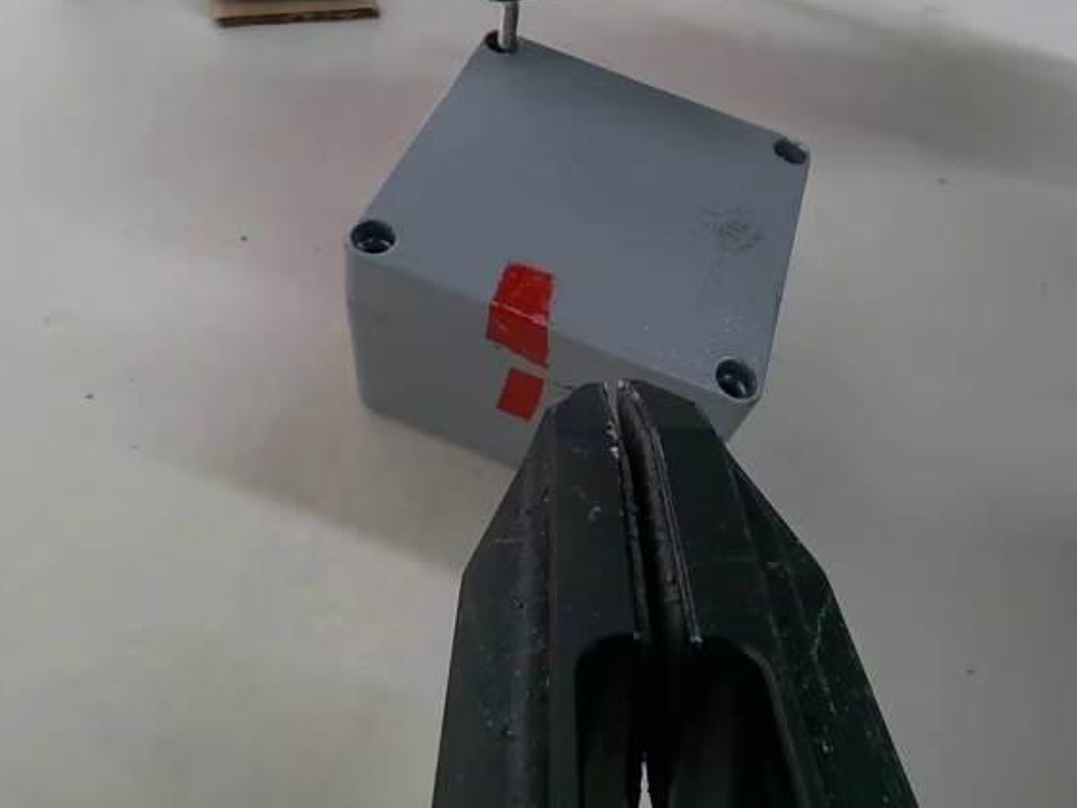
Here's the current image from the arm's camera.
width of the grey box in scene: 0.075 m
